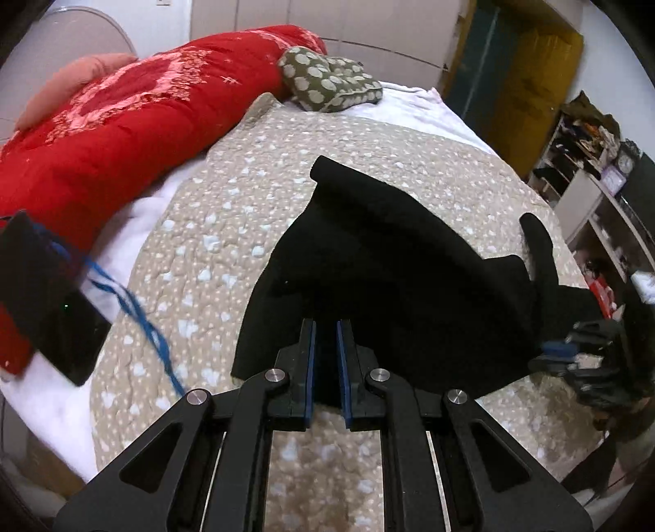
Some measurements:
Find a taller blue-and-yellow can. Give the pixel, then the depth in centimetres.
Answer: no taller blue-and-yellow can visible
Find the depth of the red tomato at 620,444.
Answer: no red tomato in view
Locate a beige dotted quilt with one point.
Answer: 213,245
